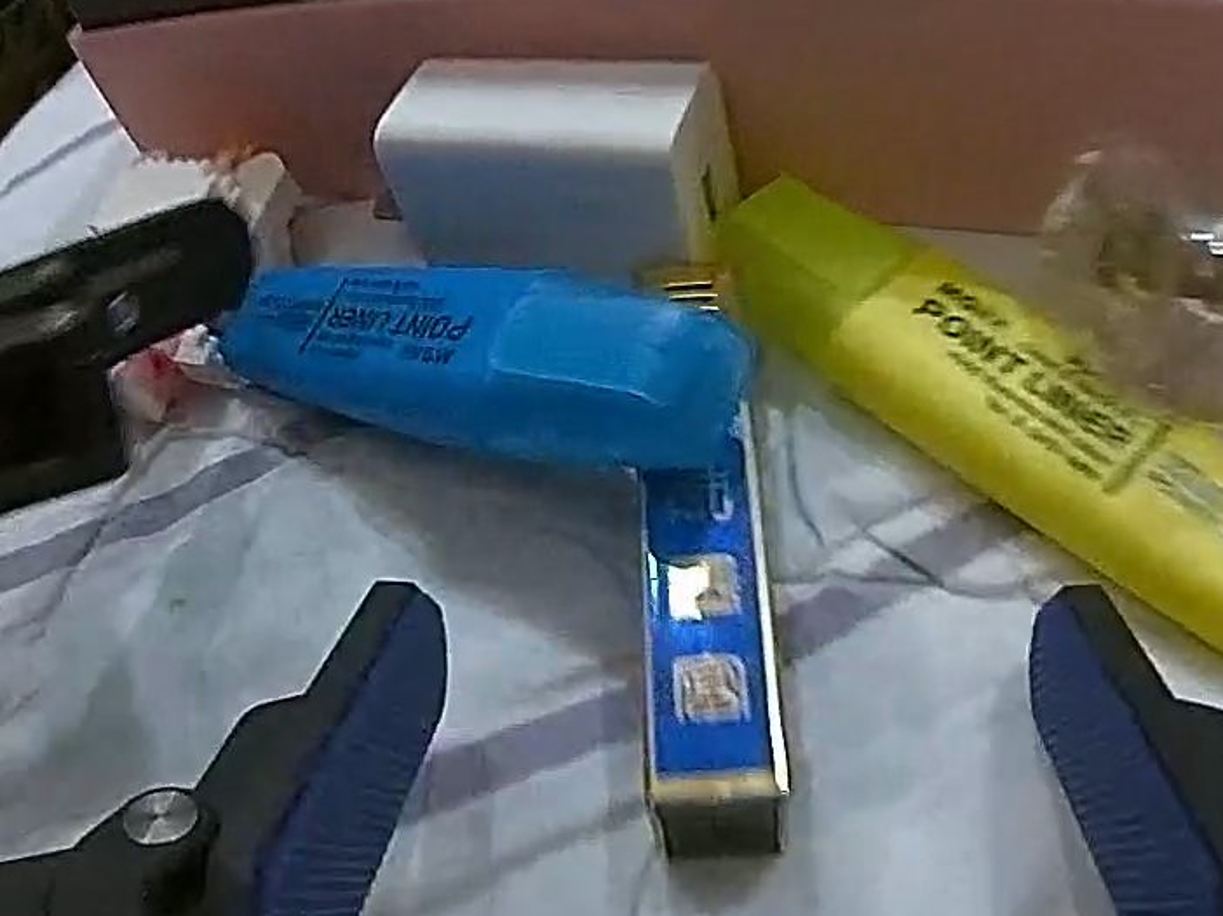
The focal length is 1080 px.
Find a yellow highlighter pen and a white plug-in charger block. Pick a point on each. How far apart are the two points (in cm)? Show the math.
Yellow highlighter pen: pixel (1032, 429), depth ≈ 13.0 cm
White plug-in charger block: pixel (553, 168), depth ≈ 14.8 cm
Gap in the image plane ≈ 7.1 cm
Depth gap = 14.8 - 13.0 = 1.8 cm
Straight-line distance = sqrt(gap in the image plane^2 + depth gap^2) = sqrt(7.1^2 + 1.8^2) = 7.3 cm
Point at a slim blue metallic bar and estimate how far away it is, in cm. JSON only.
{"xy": [715, 673], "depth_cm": 11.0}
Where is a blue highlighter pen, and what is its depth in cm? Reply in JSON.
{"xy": [492, 359], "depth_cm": 13.1}
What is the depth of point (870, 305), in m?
0.15
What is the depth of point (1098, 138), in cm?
14.6
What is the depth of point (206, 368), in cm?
17.1
